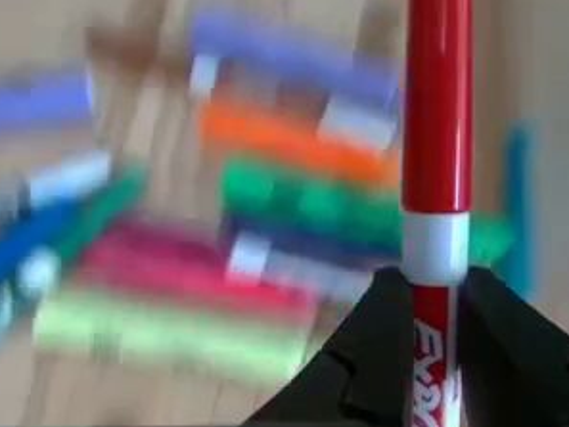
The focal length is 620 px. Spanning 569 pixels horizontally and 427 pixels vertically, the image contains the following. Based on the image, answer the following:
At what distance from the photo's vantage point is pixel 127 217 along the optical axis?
254 millimetres

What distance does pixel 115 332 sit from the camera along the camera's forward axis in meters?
0.240

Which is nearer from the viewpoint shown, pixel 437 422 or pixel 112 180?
pixel 437 422

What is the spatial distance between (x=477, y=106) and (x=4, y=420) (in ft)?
0.758

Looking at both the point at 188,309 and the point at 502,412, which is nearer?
the point at 502,412

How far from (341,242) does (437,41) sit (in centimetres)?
16.6

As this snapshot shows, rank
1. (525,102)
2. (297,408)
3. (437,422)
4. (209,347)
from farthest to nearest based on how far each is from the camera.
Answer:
(525,102), (209,347), (437,422), (297,408)

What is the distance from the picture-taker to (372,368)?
70mm

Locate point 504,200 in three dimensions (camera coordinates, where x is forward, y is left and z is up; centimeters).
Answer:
(27.1, -10.0, 0.6)

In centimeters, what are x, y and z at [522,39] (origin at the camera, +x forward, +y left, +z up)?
(30.1, -12.2, 9.0)

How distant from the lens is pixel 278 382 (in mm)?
242

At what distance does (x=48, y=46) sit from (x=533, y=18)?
23.3 centimetres

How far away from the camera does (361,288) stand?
25.0 centimetres

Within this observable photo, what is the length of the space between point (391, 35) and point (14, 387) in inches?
8.50

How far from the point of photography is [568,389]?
0.061 metres

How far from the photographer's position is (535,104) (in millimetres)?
289

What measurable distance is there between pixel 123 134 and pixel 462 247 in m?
0.202

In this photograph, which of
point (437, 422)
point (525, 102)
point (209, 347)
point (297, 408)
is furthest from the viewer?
point (525, 102)

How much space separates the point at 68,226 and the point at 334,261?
0.102 m

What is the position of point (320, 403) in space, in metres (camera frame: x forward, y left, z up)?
(0.063, -0.004, -0.019)

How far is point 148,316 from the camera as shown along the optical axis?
0.244 metres

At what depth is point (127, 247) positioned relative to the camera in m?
0.246

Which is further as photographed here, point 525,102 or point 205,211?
point 525,102
